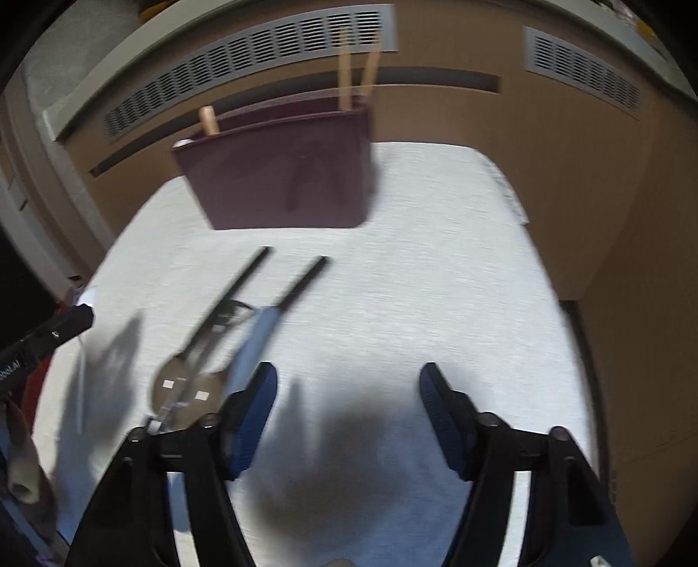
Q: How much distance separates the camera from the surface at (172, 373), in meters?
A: 0.156
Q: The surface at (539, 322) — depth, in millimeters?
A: 149
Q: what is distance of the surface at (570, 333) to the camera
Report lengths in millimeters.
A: 626
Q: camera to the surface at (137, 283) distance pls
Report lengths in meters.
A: 0.228
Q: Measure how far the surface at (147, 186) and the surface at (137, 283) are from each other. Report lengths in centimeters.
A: 37.0
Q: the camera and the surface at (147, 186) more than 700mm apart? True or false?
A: False
